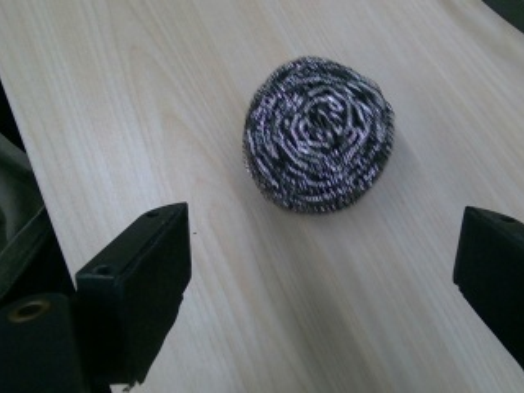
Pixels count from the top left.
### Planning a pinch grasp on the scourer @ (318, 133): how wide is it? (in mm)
Somewhere near 56 mm.

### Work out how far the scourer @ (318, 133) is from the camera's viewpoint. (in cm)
Somewhere near 12.8 cm.

